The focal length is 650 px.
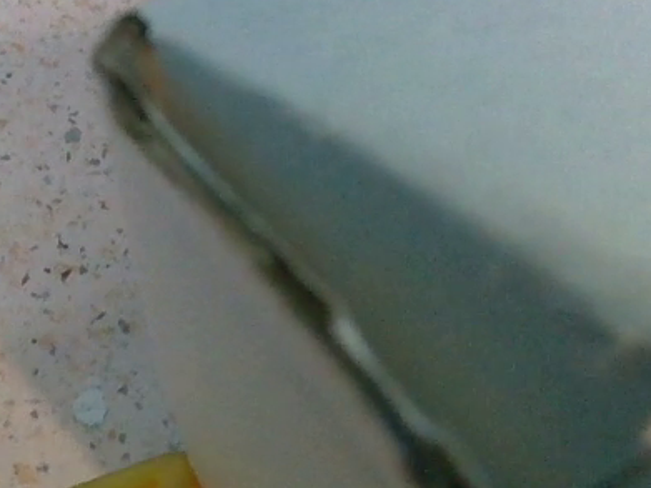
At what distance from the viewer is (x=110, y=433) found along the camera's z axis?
13.5 centimetres

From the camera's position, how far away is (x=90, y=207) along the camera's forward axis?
15.7cm

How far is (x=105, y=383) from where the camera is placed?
13.9 centimetres

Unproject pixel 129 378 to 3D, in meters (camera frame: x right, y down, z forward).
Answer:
(-0.044, 0.030, 0.141)

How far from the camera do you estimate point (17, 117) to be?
0.161 meters

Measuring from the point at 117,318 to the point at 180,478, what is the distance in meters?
0.075

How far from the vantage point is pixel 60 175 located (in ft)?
0.518

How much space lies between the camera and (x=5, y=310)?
5.47 inches

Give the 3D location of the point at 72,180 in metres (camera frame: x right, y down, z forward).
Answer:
(-0.064, -0.016, 0.158)

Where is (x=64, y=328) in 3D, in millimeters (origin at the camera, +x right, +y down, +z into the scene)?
(-59, 19, 141)

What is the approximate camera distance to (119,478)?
78 millimetres

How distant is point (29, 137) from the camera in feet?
0.524

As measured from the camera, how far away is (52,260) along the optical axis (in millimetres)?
148
